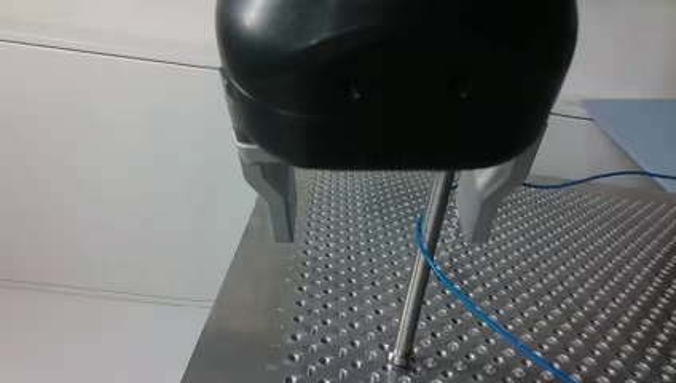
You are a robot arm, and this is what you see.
Q1. What depth does the camera see pixel 262,236 at?
A. 88 cm B. 46 cm
A1. B

Q2. What depth does the camera see pixel 477,364 at?
A. 8 cm B. 16 cm C. 4 cm D. 33 cm
A2. D

Q3. What depth does the camera see pixel 281,329 at?
A. 33 cm B. 67 cm
A3. A

Q4. What depth does the camera see pixel 131,302 at?
A. 527 cm B. 272 cm C. 141 cm D. 1020 cm
A4. C

